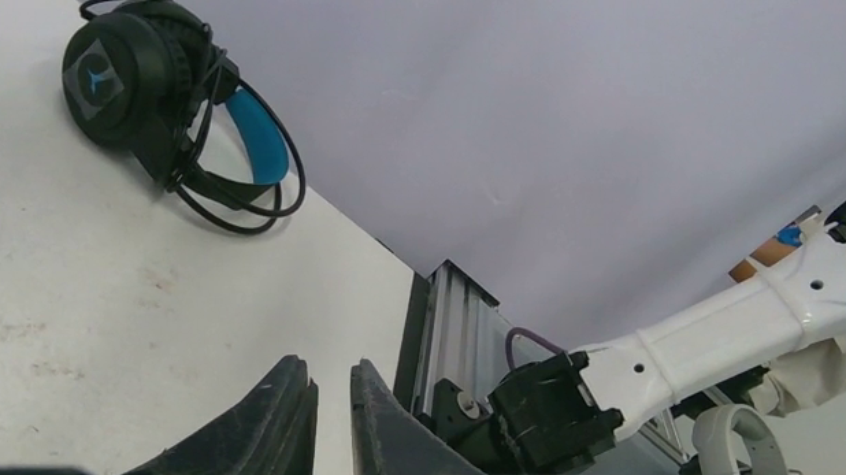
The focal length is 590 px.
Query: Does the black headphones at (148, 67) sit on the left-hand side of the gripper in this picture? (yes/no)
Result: Yes.
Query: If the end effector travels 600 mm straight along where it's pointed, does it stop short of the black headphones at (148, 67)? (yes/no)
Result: No.
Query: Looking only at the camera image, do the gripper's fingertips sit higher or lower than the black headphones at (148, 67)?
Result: Lower.
